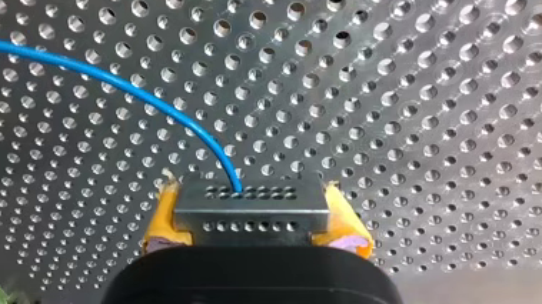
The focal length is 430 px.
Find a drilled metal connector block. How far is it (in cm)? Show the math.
Position in the image: (269, 214)
Endpoints: (175, 212), (328, 212)
Span in the image = 328 − 175 = 153 px
Real span ≈ 4.0 cm
Depth = focal length × real span ÷ span in the image = 430 × 4.0 ÷ 153 = 11.2 cm
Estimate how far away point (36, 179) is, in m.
0.324
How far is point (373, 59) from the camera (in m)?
0.229
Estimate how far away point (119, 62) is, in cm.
25.2
